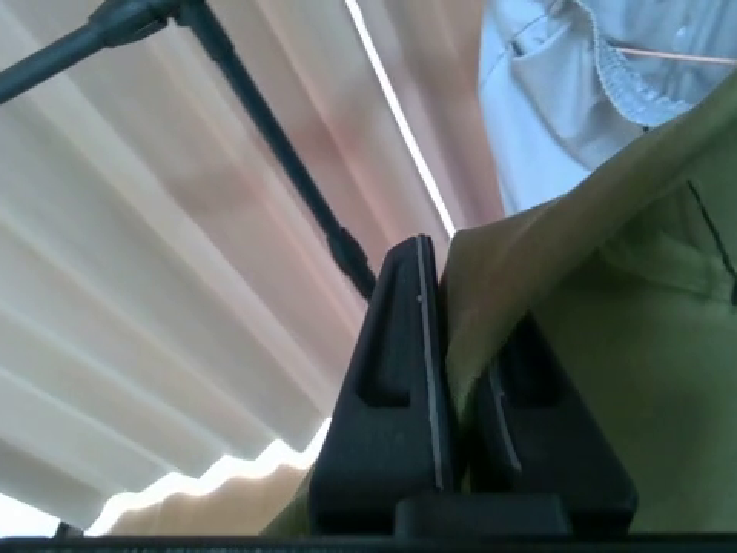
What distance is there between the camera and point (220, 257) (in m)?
0.889

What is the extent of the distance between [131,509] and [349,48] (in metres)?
1.473

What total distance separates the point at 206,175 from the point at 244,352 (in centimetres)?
43.4

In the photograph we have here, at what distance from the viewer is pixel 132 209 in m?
0.807

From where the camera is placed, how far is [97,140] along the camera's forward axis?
718 mm

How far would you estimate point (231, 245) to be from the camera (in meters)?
0.873

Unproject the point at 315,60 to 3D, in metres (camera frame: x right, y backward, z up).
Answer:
(-0.068, -0.663, 0.284)

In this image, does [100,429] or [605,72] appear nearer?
[605,72]

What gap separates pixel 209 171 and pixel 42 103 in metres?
0.219

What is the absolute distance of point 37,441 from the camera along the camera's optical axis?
4.151ft

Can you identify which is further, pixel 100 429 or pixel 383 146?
pixel 100 429

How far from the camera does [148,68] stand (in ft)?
2.142

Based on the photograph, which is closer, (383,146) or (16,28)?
(16,28)

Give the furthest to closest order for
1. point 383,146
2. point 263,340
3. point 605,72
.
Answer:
1. point 263,340
2. point 383,146
3. point 605,72

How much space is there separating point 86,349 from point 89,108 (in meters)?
0.533

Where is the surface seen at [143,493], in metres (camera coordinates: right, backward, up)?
(-0.665, -1.518, -0.646)

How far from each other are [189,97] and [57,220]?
0.314 meters

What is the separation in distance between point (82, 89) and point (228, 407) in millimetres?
780

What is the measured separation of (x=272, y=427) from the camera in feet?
4.236

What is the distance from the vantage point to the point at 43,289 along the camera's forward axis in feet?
2.961

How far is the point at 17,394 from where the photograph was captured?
1.117 meters

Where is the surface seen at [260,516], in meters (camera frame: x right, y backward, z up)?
(-0.278, -1.308, -0.624)

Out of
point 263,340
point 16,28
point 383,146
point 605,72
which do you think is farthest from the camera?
point 263,340
